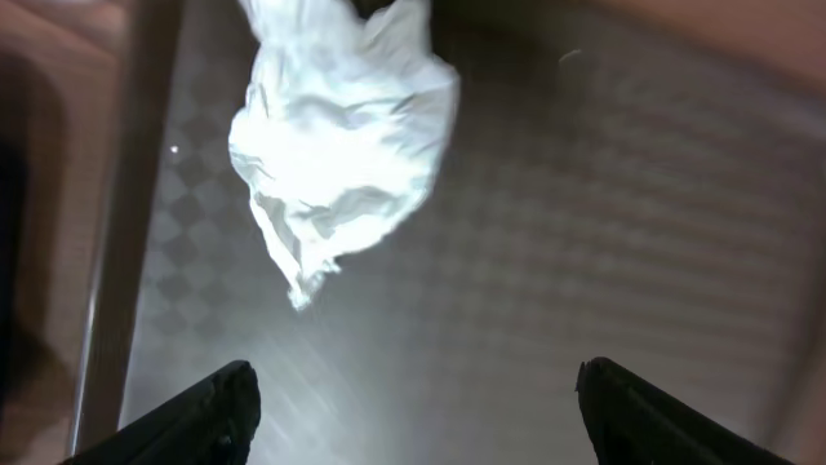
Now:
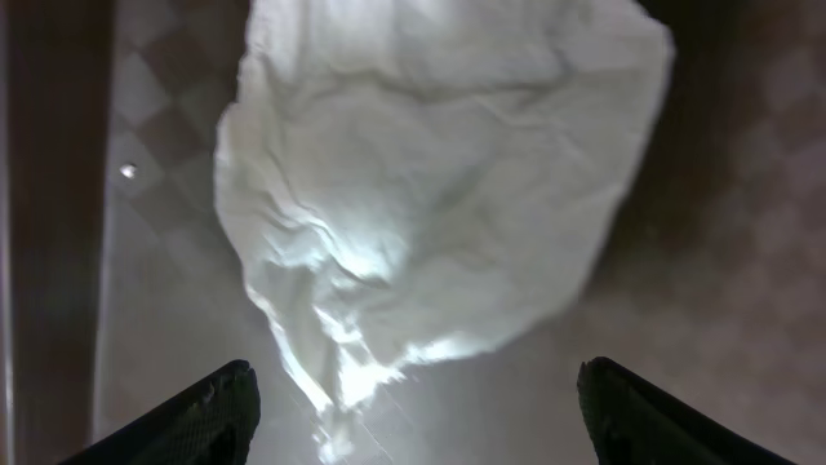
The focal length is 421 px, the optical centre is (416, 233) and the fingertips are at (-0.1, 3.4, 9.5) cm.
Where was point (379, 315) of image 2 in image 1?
[323, 222]
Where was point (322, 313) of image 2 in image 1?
[290, 222]
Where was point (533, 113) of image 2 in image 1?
[396, 113]
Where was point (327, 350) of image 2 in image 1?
[294, 242]
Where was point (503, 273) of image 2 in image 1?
[388, 197]
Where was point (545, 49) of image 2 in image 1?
[398, 82]
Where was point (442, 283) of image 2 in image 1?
[355, 206]
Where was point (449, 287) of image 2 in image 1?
[359, 207]
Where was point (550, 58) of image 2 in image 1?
[401, 87]
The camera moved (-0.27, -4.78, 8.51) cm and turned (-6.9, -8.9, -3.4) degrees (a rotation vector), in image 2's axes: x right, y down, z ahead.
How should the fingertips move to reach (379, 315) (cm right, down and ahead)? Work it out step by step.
In image 1: (323, 222)
Lens distortion: small
Corrected for the turn = (323, 222) rotated by (6.9, 8.9, 3.4) degrees = (392, 168)
Parallax in y = 168 - 315 = -147 px
Pixels from centre = 168 - 233 = -65 px
Depth = (focal length * move down - pixels from centre * move ahead) / parallax = (421 * (-4.78) - (-65) * 8.51) / (-147) = (-2012.38 - (-553.15)) / (-147) = -1459.23 / (-147) = 9.9 cm
Right of the camera = (x - centre x) * depth / focal length = (379 - 416) * 9.9 / 421 = -0.9 cm
Down from the camera = (y - centre y) * depth / focal length = (315 - 233) * 9.9 / 421 = 1.9 cm
From the fingertips = (right, down, depth) - fingertips = (-0.9, 1.9, 9.9) - (-0.1, 3.4, 9.5) = (-0.8, -1.5, 0.4) cm
Between the fingers? maybe
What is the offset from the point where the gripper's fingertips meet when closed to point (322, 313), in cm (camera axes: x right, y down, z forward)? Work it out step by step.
In image 1: (290, 222)
Lens distortion: small
Corrected for the turn = (290, 222) rotated by (6.9, 8.9, 3.4) degrees = (360, 167)
Parallax in y = 167 - 313 = -146 px
Pixels from centre = 167 - 233 = -66 px
Depth = (focal length * move down - pixels from centre * move ahead) / parallax = (421 * (-4.78) - (-66) * 8.51) / (-146) = (-2012.38 - (-561.66)) / (-146) = -1450.72 / (-146) = 9.9 cm
Right of the camera = (x - centre x) * depth / focal length = (322 - 416) * 9.9 / 421 = -2.2 cm
Down from the camera = (y - centre y) * depth / focal length = (313 - 233) * 9.9 / 421 = 1.9 cm
From the fingertips = (right, down, depth) - fingertips = (-2.2, 1.9, 9.9) - (-0.1, 3.4, 9.5) = (-2.1, -1.5, 0.4) cm
Between the fingers? maybe
